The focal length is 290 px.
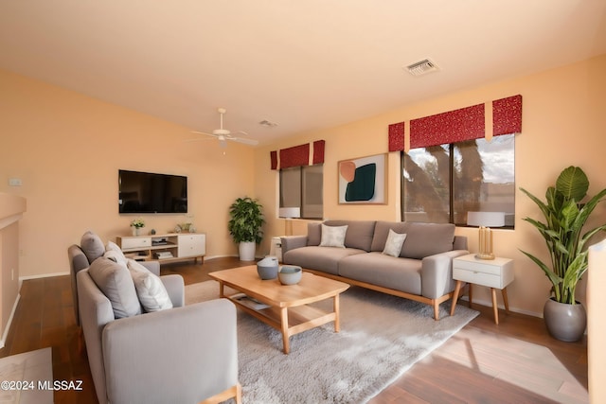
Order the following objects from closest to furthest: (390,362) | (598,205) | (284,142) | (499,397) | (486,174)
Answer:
1. (499,397)
2. (390,362)
3. (598,205)
4. (486,174)
5. (284,142)

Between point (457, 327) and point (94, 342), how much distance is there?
111 inches

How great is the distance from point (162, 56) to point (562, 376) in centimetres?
472

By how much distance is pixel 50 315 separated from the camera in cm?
300

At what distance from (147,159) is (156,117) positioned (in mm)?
847

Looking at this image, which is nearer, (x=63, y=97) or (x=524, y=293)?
(x=524, y=293)

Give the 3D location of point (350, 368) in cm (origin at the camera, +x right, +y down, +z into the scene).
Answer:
(33, 116, 200)

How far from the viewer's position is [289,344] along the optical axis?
7.52 feet

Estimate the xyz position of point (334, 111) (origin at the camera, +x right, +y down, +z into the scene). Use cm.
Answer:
(49, -142, 446)

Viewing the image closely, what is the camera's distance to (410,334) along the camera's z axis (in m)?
2.53

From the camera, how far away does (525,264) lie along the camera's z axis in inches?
120

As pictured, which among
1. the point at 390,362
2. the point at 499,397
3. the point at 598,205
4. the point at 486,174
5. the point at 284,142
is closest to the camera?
the point at 499,397

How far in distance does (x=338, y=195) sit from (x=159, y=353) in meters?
4.04

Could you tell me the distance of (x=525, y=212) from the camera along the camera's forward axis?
308cm

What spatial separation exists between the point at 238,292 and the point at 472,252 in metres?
2.95

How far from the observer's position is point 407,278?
300cm

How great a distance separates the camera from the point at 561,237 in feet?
8.31

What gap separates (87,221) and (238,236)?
2.65 meters

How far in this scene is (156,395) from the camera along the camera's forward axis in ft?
4.42

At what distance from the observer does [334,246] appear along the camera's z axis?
450cm

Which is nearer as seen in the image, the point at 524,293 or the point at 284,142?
the point at 524,293

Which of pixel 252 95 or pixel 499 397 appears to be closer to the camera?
pixel 499 397

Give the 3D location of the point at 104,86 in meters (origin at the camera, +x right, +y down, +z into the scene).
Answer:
(-3.08, -1.79, 4.44)
